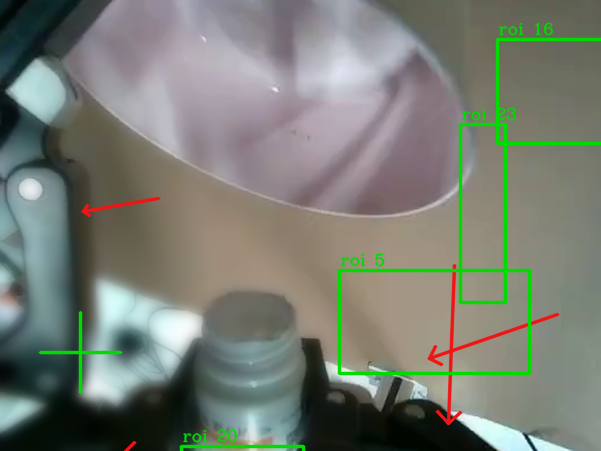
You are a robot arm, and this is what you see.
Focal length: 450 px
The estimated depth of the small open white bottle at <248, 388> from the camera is 11.7 cm.
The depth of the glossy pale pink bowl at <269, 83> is 23.1 cm.
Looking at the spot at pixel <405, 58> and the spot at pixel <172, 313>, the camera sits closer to the spot at pixel <405, 58>.
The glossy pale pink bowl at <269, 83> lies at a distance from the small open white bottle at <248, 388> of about 16.3 cm.
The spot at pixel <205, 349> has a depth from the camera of 12.2 cm.
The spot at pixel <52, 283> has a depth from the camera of 11.6 cm.
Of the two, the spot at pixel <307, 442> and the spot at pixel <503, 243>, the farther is the spot at pixel <503, 243>.
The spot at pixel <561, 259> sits 37.5 cm from the camera.
